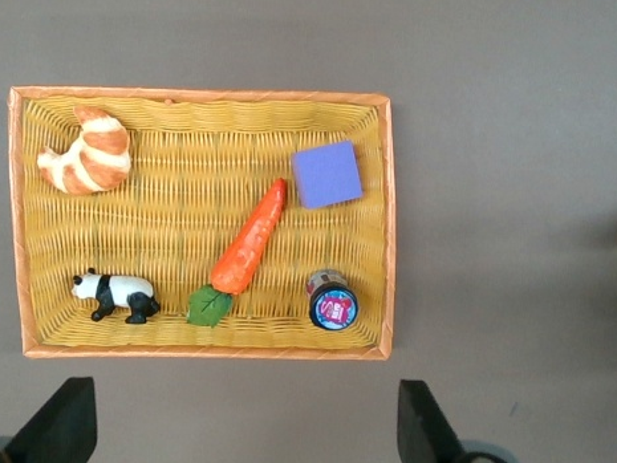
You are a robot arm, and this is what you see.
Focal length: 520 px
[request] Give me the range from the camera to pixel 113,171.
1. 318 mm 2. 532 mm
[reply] 2. 532 mm
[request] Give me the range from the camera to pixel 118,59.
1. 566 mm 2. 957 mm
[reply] 1. 566 mm
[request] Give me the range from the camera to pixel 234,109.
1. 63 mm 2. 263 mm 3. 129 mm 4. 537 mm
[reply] 4. 537 mm
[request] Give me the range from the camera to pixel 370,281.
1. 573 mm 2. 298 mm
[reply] 1. 573 mm
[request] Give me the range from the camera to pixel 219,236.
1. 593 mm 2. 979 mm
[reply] 1. 593 mm
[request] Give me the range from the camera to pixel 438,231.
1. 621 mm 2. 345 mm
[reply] 1. 621 mm
